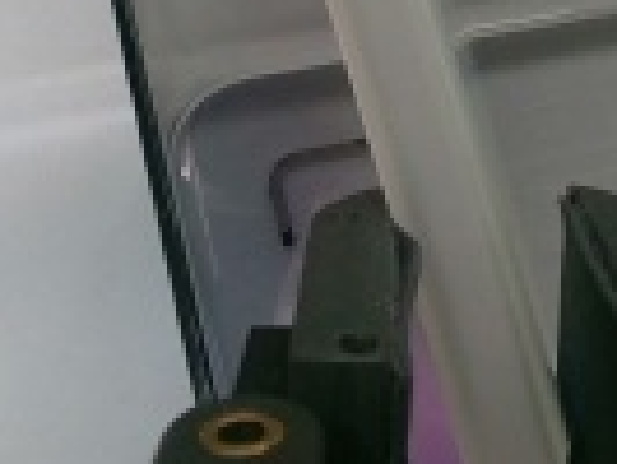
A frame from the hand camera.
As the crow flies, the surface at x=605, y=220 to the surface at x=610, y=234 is 3 mm.
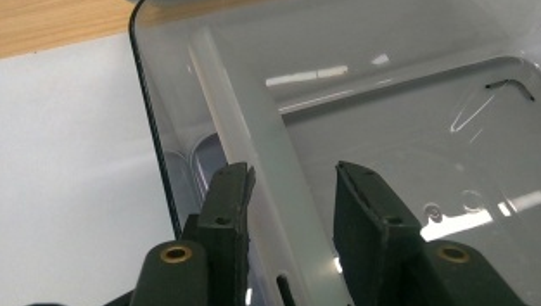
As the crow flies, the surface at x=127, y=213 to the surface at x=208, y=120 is 69 mm.
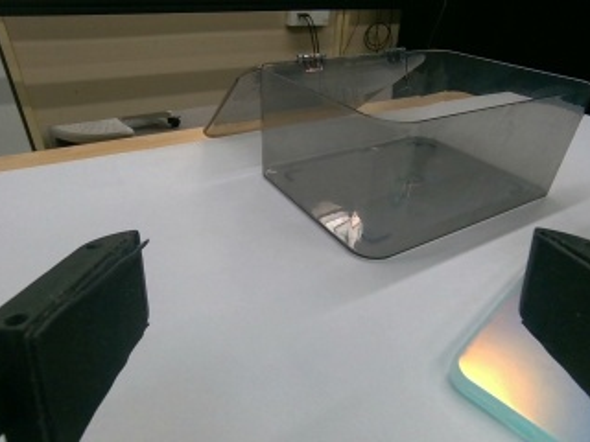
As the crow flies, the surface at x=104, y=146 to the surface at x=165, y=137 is 72 mm.
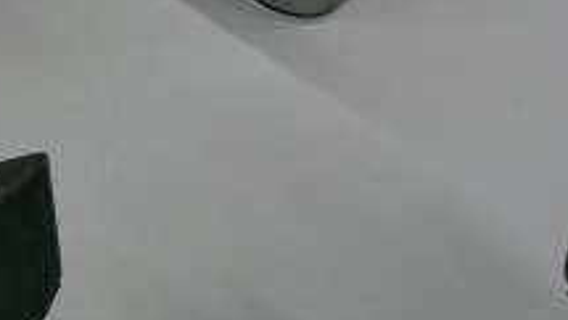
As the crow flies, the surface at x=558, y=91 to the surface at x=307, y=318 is 151 mm.
